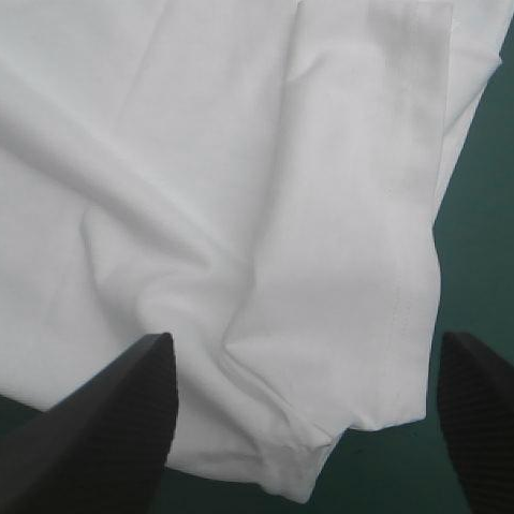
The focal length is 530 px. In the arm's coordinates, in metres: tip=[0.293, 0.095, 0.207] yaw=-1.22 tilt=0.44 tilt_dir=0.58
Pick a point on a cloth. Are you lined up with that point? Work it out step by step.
Cloth: pixel (218, 173)
Spot straight below the gripper: (327, 316)
Gap right in the image ~ -0.055 m
Gap up in the image ~ 0.069 m
Image right, in the arm's axes = (cos(yaw), sin(yaw)) = (cos(-1.22), sin(-1.22)) = (0.344, -0.939)
Image up, in the arm's axes = (-sin(yaw), cos(yaw)) = (0.939, 0.344)
Move = gap right * image right + gap up * image up = -0.055 * (0.344, -0.939) + 0.069 * (0.939, 0.344) = (0.046, 0.075) m
New position = tip + move = (0.293, 0.095) + (0.046, 0.075) = (0.339, 0.170) m
Length of the move = sqrt(0.046**2 + 0.075**2) = 0.088 m
Lined up (within 0.02 m)? 0.088 >= 0.02, so no
